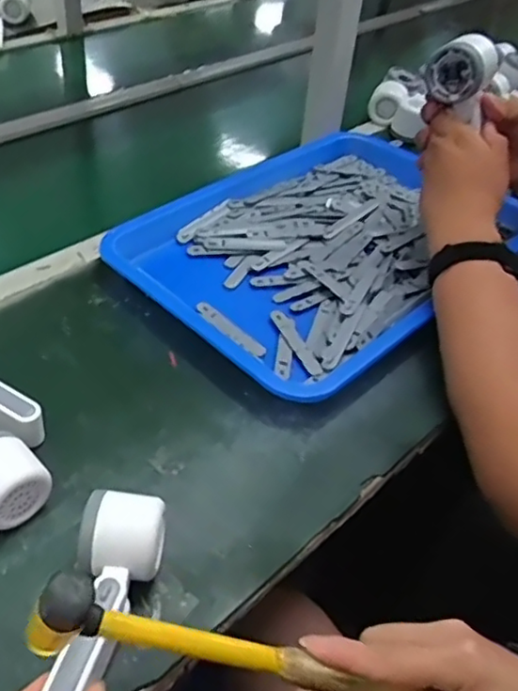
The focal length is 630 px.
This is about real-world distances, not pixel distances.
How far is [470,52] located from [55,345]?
0.51m

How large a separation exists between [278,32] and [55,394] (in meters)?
1.89

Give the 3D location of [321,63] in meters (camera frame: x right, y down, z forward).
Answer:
(0.089, -0.404, 0.913)

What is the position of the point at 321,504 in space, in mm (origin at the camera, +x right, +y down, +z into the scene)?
(50, 130, 519)

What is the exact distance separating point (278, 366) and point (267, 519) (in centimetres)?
16.9

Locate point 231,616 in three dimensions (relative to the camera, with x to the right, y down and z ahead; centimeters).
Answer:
(-2.0, 19.3, 44.7)

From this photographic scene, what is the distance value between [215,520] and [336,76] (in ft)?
2.25

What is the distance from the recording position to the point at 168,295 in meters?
0.64

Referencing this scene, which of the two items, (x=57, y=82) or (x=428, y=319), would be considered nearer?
(x=428, y=319)

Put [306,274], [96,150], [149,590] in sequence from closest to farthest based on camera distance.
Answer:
[149,590]
[306,274]
[96,150]

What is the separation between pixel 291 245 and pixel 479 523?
0.36 m

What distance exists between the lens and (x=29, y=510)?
461 millimetres

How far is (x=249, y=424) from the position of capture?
57.2 cm

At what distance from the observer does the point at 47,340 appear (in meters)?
0.62

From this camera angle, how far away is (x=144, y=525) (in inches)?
17.23

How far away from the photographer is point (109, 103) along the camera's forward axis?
45.90 inches

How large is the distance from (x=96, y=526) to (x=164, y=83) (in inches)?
35.58

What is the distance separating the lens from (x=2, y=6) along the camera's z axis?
129.1 centimetres

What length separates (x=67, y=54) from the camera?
1.30m

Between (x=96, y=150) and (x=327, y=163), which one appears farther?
(x=96, y=150)

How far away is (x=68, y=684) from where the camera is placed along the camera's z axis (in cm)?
37.0

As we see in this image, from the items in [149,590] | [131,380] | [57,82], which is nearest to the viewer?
[149,590]

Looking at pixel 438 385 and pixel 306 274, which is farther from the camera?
pixel 306 274
